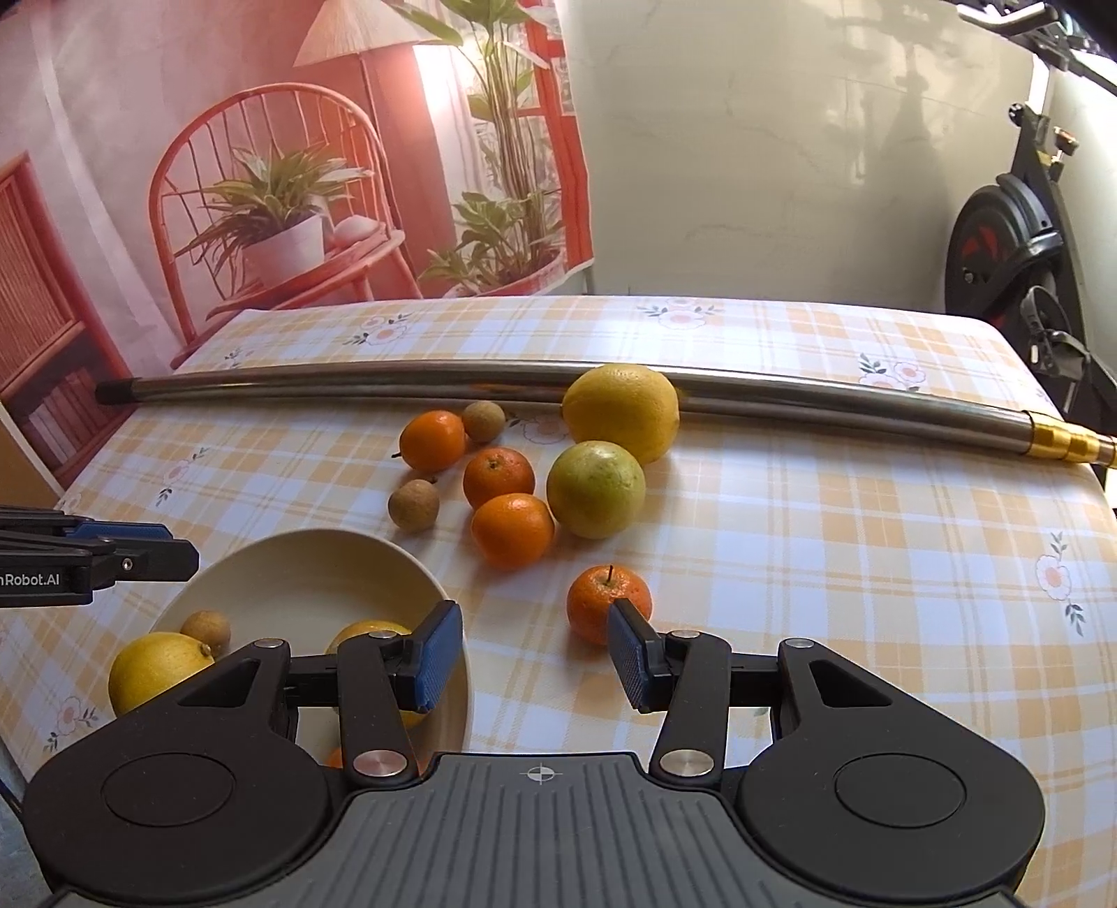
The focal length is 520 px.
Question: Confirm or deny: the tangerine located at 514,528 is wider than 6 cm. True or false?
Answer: false

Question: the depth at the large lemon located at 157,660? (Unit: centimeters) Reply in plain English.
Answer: Measured from the camera, the large lemon located at 157,660 is 18.4 cm away.

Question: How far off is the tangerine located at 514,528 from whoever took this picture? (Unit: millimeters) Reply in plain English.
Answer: From the lens, the tangerine located at 514,528 is about 240 mm away.

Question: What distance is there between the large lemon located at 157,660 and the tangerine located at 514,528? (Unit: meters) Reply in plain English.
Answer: The large lemon located at 157,660 and the tangerine located at 514,528 sit about 0.183 m from each other.

